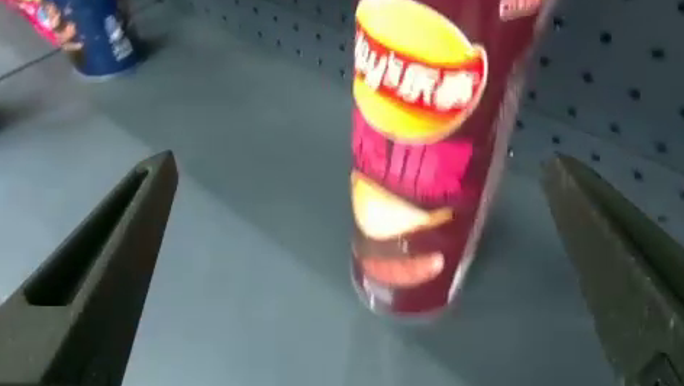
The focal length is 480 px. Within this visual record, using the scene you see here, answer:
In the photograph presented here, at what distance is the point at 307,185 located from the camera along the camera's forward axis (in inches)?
12.97

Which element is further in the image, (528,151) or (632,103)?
(528,151)

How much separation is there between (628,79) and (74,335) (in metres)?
0.28

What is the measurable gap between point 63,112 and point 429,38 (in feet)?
1.17

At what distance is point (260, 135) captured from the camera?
1.193 feet

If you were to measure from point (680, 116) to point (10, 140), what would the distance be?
44.4 cm

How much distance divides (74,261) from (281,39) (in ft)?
1.20

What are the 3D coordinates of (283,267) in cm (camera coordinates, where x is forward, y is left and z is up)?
(28.4, 3.4, -4.4)

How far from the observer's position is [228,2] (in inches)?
17.41

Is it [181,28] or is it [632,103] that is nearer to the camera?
[632,103]

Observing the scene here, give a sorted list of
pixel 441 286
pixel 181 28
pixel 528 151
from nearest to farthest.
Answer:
pixel 441 286
pixel 528 151
pixel 181 28

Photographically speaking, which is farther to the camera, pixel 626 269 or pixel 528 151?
pixel 528 151

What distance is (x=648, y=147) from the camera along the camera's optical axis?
0.897 feet

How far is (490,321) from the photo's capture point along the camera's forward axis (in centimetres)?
26.6

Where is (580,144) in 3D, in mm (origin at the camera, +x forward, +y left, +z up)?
(298, -145, 30)

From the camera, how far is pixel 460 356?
25.2 centimetres

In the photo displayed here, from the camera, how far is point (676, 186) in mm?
276

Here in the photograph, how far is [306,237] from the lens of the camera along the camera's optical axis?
0.30 m

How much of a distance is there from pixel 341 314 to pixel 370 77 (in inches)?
5.96

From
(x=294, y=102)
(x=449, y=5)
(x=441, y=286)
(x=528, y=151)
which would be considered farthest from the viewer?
(x=294, y=102)

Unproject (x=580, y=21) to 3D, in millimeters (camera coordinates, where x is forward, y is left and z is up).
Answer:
(258, -126, 91)

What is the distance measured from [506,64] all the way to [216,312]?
0.20 m

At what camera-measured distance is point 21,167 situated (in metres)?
0.34
